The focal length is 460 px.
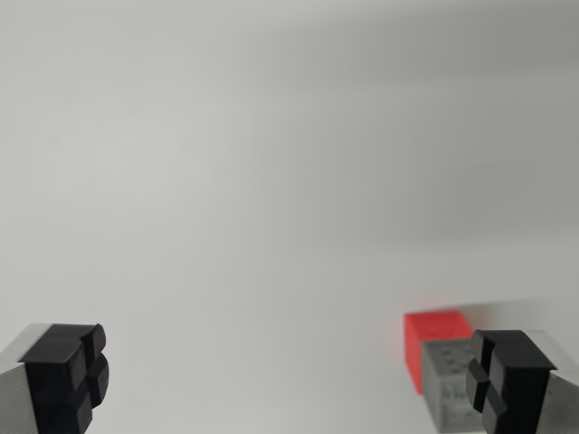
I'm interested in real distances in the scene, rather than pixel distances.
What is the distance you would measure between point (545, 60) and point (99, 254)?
43.3 centimetres

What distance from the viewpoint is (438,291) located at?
17.64 inches

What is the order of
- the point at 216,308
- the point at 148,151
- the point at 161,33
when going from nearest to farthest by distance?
the point at 161,33, the point at 148,151, the point at 216,308

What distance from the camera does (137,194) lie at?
1.388ft

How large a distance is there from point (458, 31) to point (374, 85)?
0.259 feet

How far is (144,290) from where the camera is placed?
1.477 ft

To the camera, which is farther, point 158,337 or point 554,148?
point 158,337

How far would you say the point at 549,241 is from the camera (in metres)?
0.432

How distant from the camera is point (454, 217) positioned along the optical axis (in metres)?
0.426

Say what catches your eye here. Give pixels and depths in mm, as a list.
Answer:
- grey block (447, 384): 354 mm
- plain white table (271, 181): 418 mm
- red cube (433, 337): 411 mm

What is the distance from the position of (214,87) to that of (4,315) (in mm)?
311

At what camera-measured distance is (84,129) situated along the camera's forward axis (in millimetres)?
407

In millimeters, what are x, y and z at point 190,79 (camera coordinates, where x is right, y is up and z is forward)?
(-91, 119, 393)

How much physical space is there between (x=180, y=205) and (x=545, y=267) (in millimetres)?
350

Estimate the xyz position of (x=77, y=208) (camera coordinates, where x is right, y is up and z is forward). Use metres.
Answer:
(-0.203, 0.009, 0.428)

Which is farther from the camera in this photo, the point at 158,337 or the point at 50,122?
the point at 158,337

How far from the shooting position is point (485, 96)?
395 millimetres

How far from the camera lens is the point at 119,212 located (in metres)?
0.428
